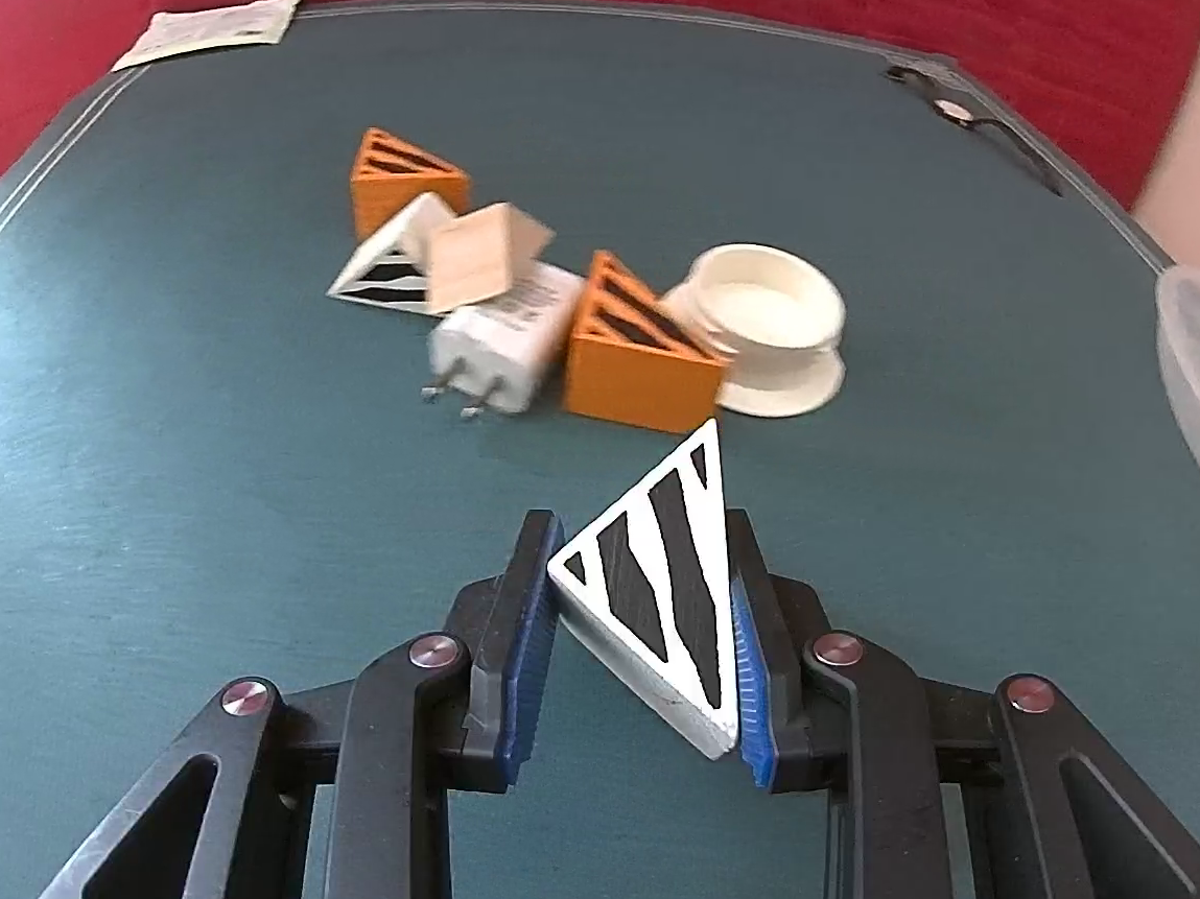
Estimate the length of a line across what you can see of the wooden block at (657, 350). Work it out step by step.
Real size ≈ 4.1 cm
Edges: (573, 327), (725, 369)
Apparent size = sqrt((725 - 573)^2 + (369 - 327)^2) = 158 px
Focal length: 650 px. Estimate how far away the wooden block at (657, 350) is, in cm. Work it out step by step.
Distance = focal length * real size / apparent size = 650 * 4.1 / 158 = 16.9 cm
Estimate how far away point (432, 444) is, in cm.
16.9
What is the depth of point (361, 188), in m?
0.21
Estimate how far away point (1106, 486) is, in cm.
19.6
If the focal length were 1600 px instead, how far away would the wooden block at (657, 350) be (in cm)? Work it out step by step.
Distance = focal length * real size / apparent size = 1600 * 4.1 / 158 = 41.5 cm
